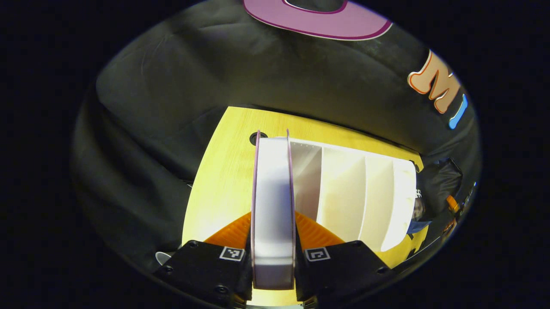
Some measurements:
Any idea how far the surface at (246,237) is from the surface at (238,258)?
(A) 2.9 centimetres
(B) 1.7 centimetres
(A) 2.9 centimetres
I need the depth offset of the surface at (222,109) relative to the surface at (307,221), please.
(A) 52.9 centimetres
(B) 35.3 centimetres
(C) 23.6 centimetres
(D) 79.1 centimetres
(C) 23.6 centimetres
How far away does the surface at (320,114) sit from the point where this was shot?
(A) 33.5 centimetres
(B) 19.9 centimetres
(A) 33.5 centimetres
